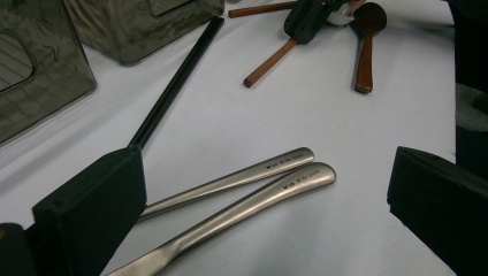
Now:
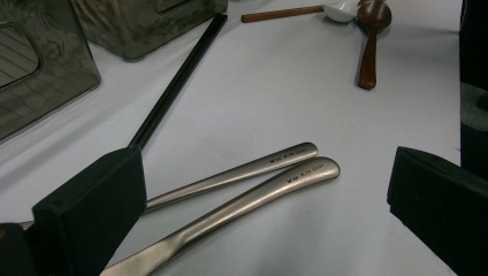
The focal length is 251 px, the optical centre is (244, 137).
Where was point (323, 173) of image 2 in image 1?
[320, 178]
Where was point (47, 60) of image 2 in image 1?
[42, 65]
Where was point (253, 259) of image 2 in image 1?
[249, 266]
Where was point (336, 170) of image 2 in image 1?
[332, 176]
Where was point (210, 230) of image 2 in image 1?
[205, 237]
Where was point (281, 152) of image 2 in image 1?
[277, 157]
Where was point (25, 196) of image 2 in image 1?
[20, 203]
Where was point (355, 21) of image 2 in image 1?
[350, 24]
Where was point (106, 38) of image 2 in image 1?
[102, 42]
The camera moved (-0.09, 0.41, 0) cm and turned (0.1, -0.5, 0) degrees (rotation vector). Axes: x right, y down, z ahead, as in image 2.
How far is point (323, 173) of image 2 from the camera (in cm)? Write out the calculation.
In image 1: (320, 178)
Lens distortion: small
Corrected for the turn = (320, 178) rotated by (-0.1, 0.5, 0) degrees = (322, 179)
Shift in y = 179 - 173 = 6 px, too small to triangulate
Depth ≈ 15.9 cm
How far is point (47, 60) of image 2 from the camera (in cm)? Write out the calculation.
In image 1: (42, 65)
Lens distortion: small
Corrected for the turn = (42, 65) rotated by (-0.1, 0.5, 0) degrees = (46, 66)
Shift in y = 66 - 60 = 6 px, too small to triangulate
Depth ≈ 15.3 cm
